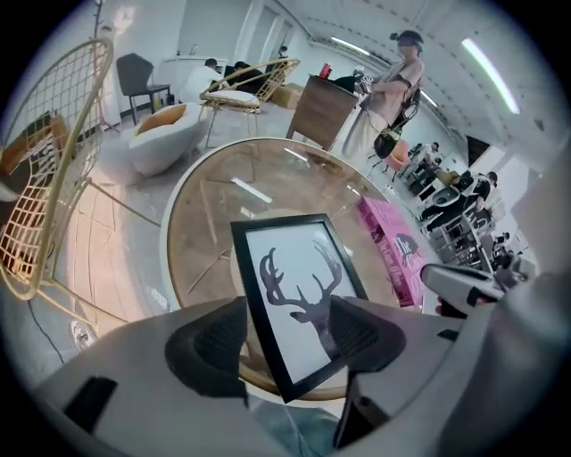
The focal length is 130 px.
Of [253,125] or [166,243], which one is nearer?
[166,243]

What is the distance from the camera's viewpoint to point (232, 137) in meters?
1.10

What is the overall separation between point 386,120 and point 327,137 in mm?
549

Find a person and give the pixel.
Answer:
(397, 81)

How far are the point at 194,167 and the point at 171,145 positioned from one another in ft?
2.00

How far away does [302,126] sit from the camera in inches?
43.21

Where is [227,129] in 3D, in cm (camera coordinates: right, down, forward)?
(-61.1, -105.0, 115.3)

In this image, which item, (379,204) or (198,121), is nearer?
(379,204)

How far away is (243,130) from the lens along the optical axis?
4.046 ft

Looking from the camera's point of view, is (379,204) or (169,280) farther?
(379,204)

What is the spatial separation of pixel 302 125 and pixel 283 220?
133.8 centimetres

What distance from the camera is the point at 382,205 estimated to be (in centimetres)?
29.7

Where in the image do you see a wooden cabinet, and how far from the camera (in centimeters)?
[326,108], 91.0 centimeters

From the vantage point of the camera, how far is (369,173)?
73.96 inches

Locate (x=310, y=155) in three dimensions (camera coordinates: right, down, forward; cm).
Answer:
(8.1, -24.8, 41.2)

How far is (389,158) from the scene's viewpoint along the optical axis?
1987mm

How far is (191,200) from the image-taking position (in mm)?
192

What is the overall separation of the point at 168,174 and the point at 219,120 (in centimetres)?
109.6

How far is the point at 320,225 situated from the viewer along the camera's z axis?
20.6 centimetres
